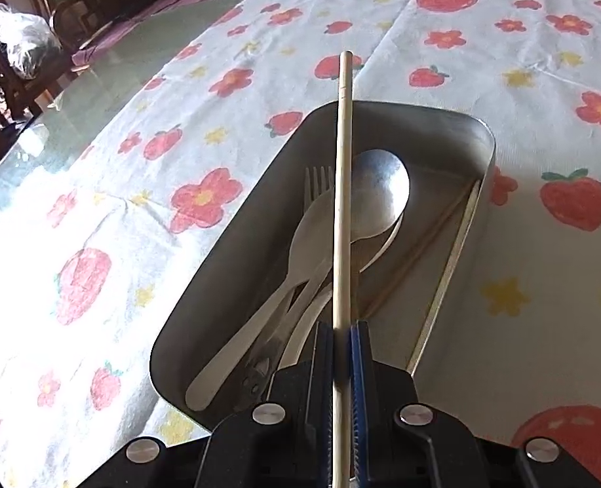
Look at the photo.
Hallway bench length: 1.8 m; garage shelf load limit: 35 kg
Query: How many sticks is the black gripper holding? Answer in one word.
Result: One
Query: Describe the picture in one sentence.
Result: A black gripper holds a pale stick above a grey tray of cutlery on a table covered with a strawberry-and-flower cloth.
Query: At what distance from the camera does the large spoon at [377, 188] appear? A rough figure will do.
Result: ~22 cm.
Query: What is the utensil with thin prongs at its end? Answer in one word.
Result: Fork
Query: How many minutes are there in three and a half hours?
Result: 210 minutes
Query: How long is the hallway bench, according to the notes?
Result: 1.8 m
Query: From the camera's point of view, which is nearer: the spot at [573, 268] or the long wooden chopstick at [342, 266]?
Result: The long wooden chopstick at [342, 266].
